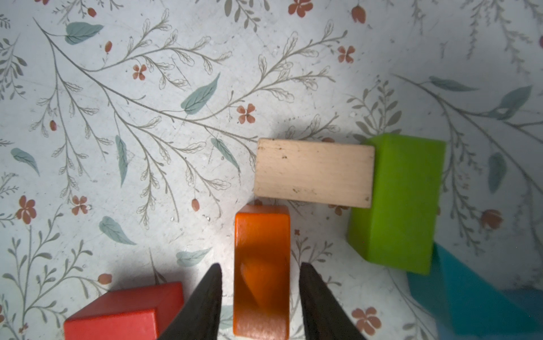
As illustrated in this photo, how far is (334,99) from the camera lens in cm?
12.7

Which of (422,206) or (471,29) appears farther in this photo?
(471,29)

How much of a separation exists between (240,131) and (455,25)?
0.500 feet

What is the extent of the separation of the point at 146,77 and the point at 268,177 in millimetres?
119

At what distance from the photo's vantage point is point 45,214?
144mm

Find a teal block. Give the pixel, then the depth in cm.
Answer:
(470, 294), 8.7 cm

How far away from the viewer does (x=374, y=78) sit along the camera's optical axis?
0.125 metres

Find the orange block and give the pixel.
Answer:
(261, 232)

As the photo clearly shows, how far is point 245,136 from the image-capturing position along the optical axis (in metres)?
0.132

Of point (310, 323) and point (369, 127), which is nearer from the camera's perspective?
point (310, 323)

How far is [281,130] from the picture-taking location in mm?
129

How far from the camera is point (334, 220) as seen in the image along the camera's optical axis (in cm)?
12.4

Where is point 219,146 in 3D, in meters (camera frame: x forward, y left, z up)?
(0.133, 0.030, 0.013)

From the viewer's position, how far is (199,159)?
134 mm

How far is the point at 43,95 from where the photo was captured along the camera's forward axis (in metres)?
0.149

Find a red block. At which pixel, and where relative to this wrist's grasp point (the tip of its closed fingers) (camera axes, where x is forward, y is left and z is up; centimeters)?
[126,312], offset (1.0, 7.6, -2.5)

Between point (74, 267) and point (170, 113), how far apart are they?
0.127 meters

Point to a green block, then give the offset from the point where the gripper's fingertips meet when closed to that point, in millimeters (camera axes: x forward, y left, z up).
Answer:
(396,203), offset (-3, -64, 34)

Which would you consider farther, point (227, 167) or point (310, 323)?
point (227, 167)

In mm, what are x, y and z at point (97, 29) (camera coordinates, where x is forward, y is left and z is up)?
(147, 128, 99)

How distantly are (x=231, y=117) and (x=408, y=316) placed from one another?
0.535 feet

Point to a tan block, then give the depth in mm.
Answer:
(313,172), 98 mm
